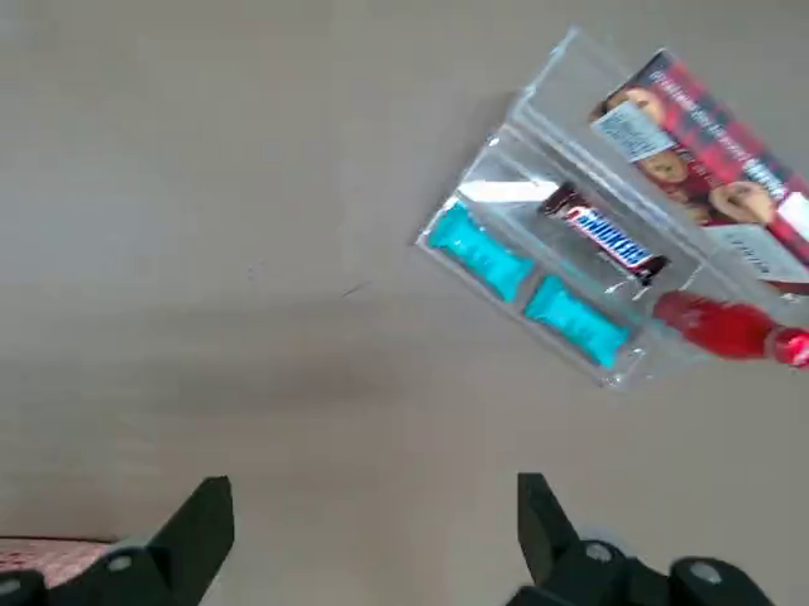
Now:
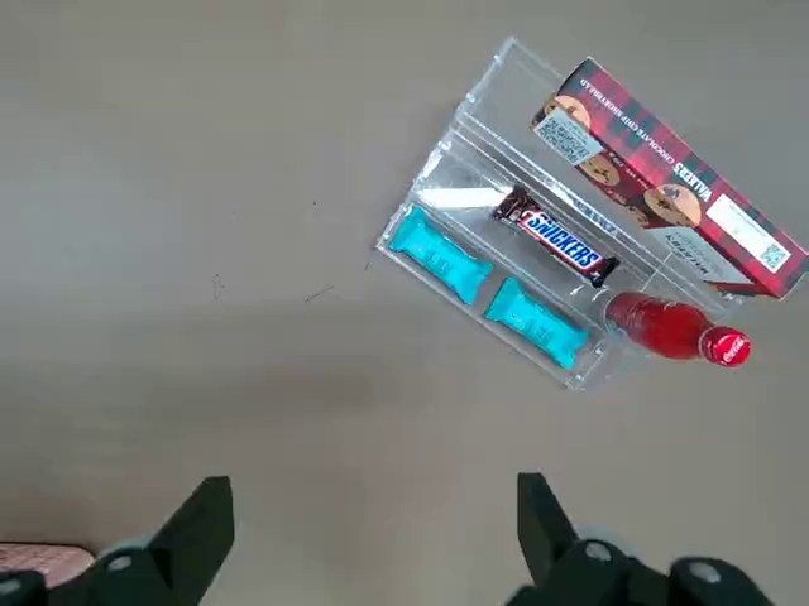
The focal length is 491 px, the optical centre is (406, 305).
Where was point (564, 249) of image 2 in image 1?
[612, 246]
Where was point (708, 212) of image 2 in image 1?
[779, 210]
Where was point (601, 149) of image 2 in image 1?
[670, 145]
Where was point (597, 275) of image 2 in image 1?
[646, 273]
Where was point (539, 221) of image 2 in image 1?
[588, 218]
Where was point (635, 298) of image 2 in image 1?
[687, 297]
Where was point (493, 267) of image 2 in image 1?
[534, 264]
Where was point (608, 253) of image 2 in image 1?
[660, 251]
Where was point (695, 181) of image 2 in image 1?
[768, 178]
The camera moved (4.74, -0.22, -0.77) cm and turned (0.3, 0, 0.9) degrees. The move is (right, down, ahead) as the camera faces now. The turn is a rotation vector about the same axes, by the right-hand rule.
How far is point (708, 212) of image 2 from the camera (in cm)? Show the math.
Same point in image 1: (779, 210)
Lens distortion: small
Corrected for the turn = (779, 210) rotated by (-0.3, 0, -0.9) degrees = (777, 207)
Parallax in x = 777 - 708 = 69 px
Pixels from centre = 777 - 406 = 371 px
Depth = (focal length * move right - pixels from centre * move ahead) / parallax = (491 * 4.74 - 371 * (-0.77)) / 69 = (2327.34 - (-285.67)) / 69 = 2613.01 / 69 = 37.9 cm
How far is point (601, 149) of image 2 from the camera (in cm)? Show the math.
Same point in image 1: (670, 145)
Lens distortion: small
Corrected for the turn = (670, 145) rotated by (-0.3, 0, -0.9) degrees = (667, 144)
Parallax in x = 667 - 601 = 66 px
Pixels from centre = 667 - 406 = 261 px
Depth = (focal length * move right - pixels from centre * move ahead) / parallax = (491 * 4.74 - 261 * (-0.77)) / 66 = (2327.34 - (-200.97)) / 66 = 2528.31 / 66 = 38.3 cm
